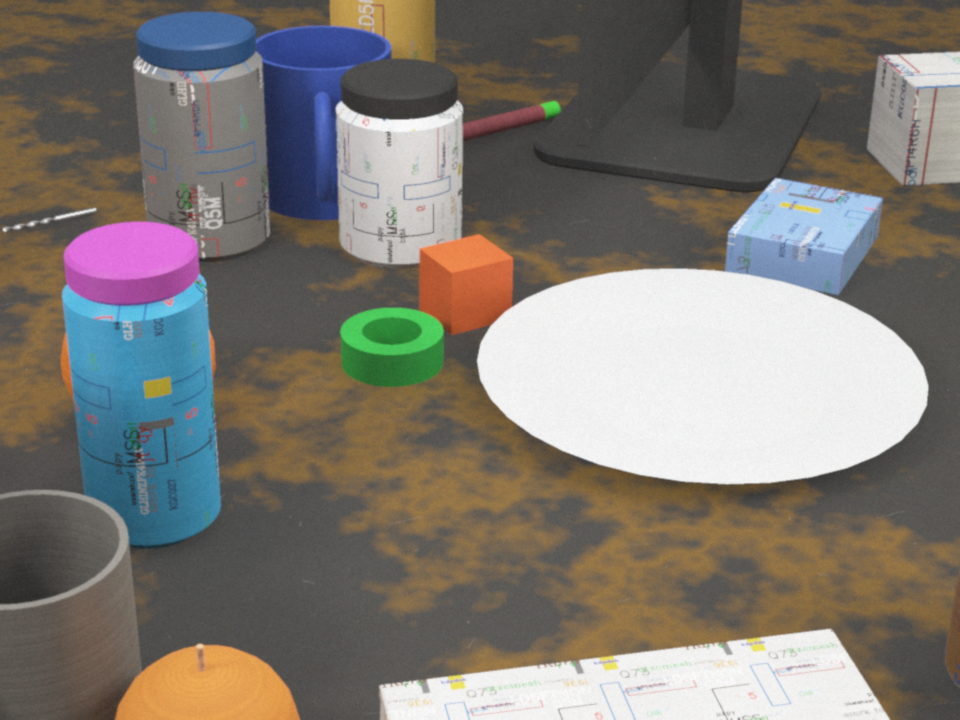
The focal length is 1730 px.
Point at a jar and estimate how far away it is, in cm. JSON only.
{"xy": [398, 160], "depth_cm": 99.2}
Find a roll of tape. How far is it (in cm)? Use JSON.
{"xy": [392, 347], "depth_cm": 90.2}
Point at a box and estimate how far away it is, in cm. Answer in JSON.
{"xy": [804, 235], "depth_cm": 101.5}
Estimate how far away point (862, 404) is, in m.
0.874
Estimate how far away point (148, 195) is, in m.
1.028
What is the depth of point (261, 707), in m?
0.596
